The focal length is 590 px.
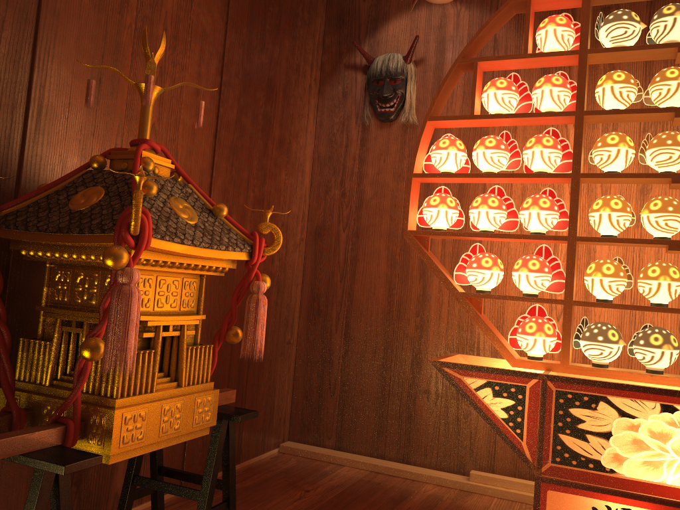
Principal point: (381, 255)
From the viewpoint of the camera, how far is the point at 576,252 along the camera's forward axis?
2.05 meters

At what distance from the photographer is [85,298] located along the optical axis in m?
1.46

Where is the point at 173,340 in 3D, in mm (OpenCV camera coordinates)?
(-552, 227, 1562)

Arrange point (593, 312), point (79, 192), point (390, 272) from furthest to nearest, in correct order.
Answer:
point (390, 272), point (593, 312), point (79, 192)

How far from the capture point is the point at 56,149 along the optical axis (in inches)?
67.1

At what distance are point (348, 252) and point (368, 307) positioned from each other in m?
0.30

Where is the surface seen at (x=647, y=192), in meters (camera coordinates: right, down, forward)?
(1.14, -0.27, 2.52)

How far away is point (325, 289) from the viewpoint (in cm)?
305

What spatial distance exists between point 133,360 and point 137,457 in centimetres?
74

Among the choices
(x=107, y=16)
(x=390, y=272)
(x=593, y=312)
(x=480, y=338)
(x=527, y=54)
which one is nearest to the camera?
(x=107, y=16)

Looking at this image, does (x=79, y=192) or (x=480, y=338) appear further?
(x=480, y=338)

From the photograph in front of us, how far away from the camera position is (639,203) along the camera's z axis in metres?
2.53

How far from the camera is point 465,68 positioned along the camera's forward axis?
7.45ft

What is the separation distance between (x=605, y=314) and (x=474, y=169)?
0.89 meters

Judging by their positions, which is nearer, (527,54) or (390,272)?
(527,54)

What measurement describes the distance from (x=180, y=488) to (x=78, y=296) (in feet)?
2.22

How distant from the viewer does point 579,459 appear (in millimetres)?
1835

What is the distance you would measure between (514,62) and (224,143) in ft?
3.92

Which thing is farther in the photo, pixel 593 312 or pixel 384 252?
pixel 384 252

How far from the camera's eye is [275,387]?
2906mm

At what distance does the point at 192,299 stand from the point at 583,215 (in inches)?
69.1

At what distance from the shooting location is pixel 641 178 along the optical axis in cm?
197

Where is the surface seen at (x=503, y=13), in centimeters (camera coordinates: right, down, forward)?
(46, -91, 220)
